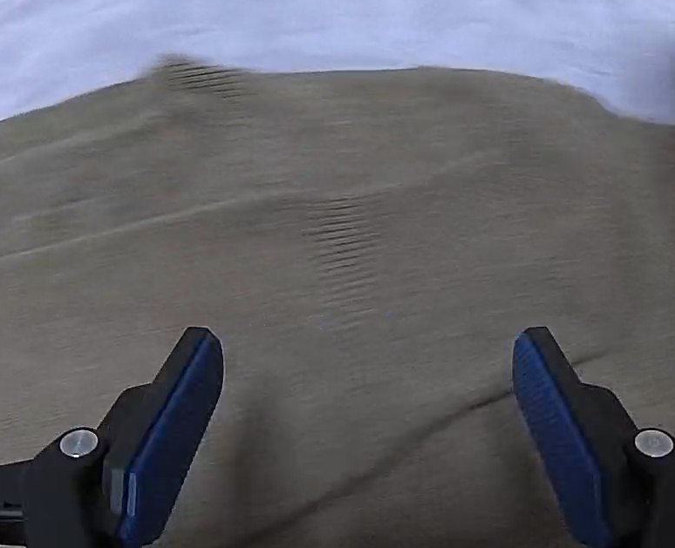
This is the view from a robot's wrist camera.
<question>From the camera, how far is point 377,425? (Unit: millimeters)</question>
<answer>Depth: 168 millimeters.</answer>
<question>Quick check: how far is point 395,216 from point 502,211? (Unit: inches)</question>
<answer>Just about 1.6 inches.</answer>
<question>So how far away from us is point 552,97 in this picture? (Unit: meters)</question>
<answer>0.206 meters from the camera.</answer>
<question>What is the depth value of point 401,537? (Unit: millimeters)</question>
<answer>Approximately 152 millimeters.</answer>
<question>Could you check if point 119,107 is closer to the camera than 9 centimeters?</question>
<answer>no</answer>
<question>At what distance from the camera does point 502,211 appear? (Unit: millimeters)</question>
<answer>193 millimeters, roughly.</answer>
